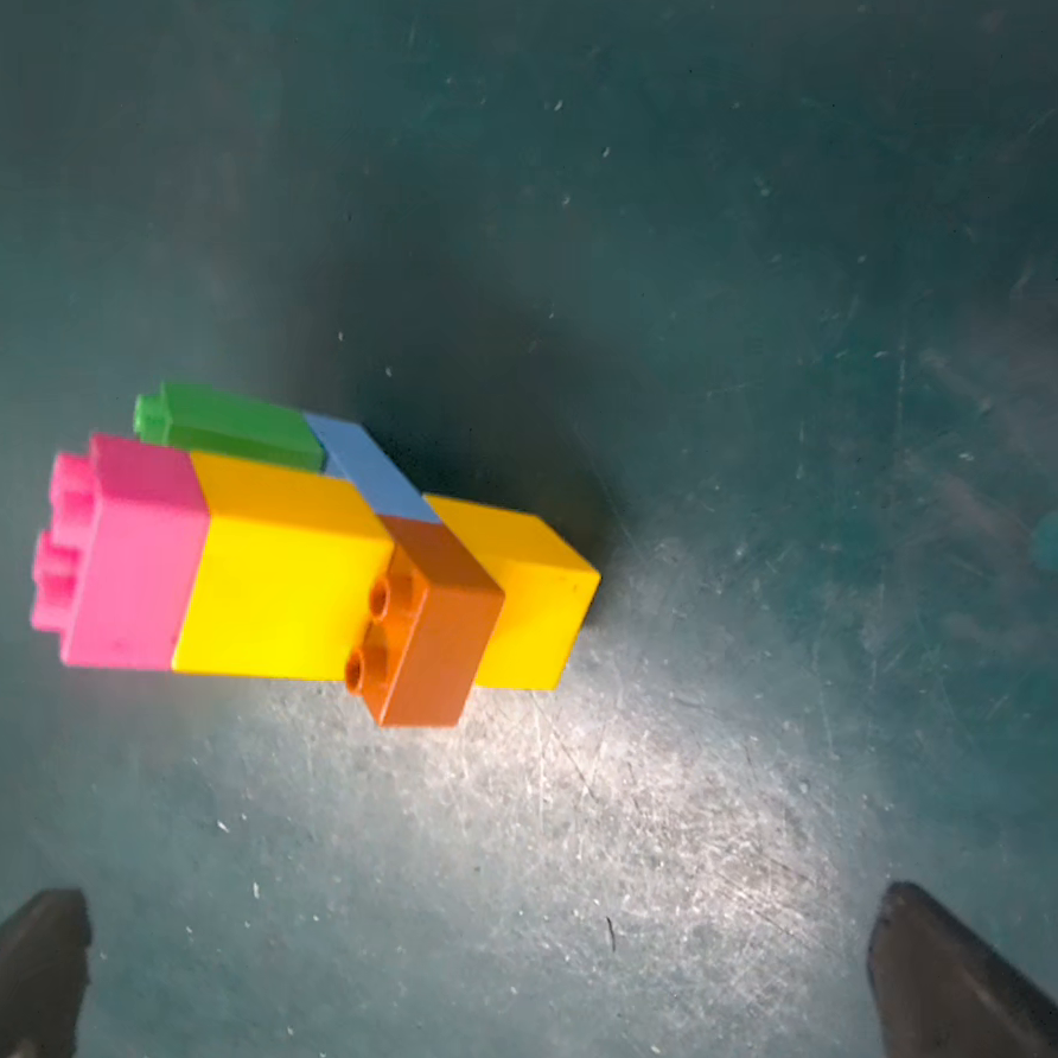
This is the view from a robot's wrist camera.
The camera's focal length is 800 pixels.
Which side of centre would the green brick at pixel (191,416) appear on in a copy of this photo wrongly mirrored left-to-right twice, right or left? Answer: left
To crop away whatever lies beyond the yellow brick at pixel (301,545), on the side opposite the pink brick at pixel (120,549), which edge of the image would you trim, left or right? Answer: right
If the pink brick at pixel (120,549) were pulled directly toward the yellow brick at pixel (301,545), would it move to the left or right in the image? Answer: right
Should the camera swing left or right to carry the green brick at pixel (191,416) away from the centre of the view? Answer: right
